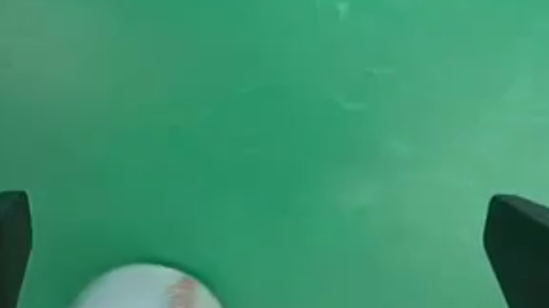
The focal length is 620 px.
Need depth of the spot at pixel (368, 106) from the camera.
25 centimetres
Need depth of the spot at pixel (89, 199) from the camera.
25 centimetres
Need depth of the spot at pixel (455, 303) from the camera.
26 centimetres
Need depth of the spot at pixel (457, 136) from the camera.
25 centimetres
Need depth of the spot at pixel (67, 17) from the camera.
24 centimetres
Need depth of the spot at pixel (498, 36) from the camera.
24 centimetres
